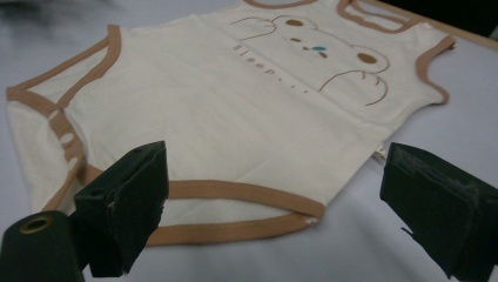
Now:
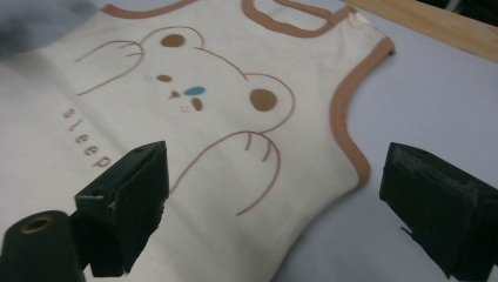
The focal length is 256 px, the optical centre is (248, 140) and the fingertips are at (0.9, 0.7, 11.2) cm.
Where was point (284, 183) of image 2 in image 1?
[393, 95]
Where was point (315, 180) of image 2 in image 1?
[413, 96]
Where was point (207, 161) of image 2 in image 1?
[339, 80]
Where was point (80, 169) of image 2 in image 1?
[256, 73]
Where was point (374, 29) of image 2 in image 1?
[439, 31]
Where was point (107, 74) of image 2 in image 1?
[255, 32]
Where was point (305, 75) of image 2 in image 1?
[394, 50]
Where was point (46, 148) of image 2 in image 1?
[229, 61]
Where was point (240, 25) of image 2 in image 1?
[339, 20]
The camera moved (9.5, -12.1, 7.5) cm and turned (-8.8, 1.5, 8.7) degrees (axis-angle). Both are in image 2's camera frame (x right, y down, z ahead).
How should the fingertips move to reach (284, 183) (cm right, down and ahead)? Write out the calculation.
Same point in image 1: (393, 95)
Lens distortion: small
Without the rotation = (393, 95) rotated by (8.8, -1.5, -8.7) degrees = (379, 32)
Parallax in y = 32 - 183 = -151 px
Pixels from centre = 32 - 140 = -108 px
Depth = (focal length * move down - pixels from centre * move ahead) / parallax = (256 * (-12.1) - (-108) * 7.5) / (-151) = (-3097.6 - (-810)) / (-151) = -2287.6 / (-151) = 15.1 cm
Right of the camera = (x - centre x) * depth / focal length = (284 - 248) * 15.1 / 256 = 2.1 cm
Down from the camera = (y - centre y) * depth / focal length = (183 - 140) * 15.1 / 256 = 2.5 cm
From the fingertips = (right, down, depth) - fingertips = (2.1, 2.5, 15.1) - (0.9, 0.7, 11.2) = (1.2, 1.8, 3.9) cm
Would closing now pinch that exact spot? no
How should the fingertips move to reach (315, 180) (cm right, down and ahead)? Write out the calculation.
Same point in image 1: (413, 96)
Lens distortion: small
Without the rotation = (413, 96) rotated by (8.8, -1.5, -8.7) degrees = (399, 30)
Parallax in y = 30 - 180 = -150 px
Pixels from centre = 30 - 140 = -110 px
Depth = (focal length * move down - pixels from centre * move ahead) / parallax = (256 * (-12.1) - (-110) * 7.5) / (-150) = (-3097.6 - (-825)) / (-150) = -2272.6 / (-150) = 15.2 cm
Right of the camera = (x - centre x) * depth / focal length = (315 - 248) * 15.2 / 256 = 4.0 cm
Down from the camera = (y - centre y) * depth / focal length = (180 - 140) * 15.2 / 256 = 2.4 cm
From the fingertips = (right, down, depth) - fingertips = (4.0, 2.4, 15.2) - (0.9, 0.7, 11.2) = (3.1, 1.7, 4.0) cm
Would closing now pinch that exact spot? no
